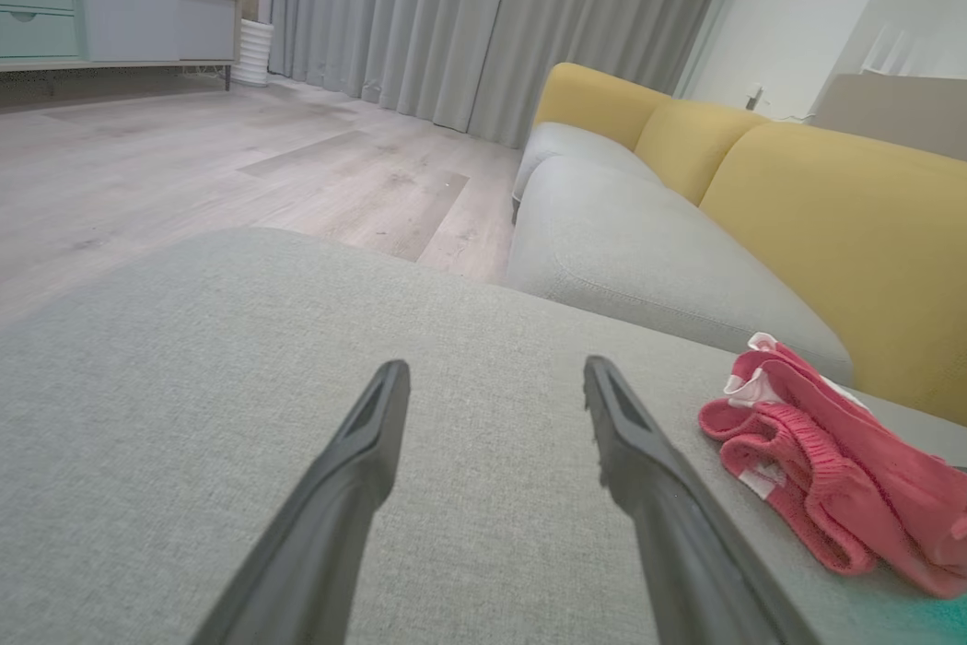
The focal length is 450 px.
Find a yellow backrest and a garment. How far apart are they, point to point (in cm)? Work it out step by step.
Yellow backrest: pixel (922, 242), depth ≈ 72.6 cm
Garment: pixel (868, 498), depth ≈ 24.0 cm
Offset across the image ≈ 56.9 cm
Depth offset = 72.6 - 24.0 = 48.6 cm
Total distance = √(offset across the image² + depth offset²) = √(56.9² + 48.6²) = 74.8 cm
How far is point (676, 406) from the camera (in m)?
0.354
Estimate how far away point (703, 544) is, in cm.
6.1
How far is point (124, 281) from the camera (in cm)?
33.6
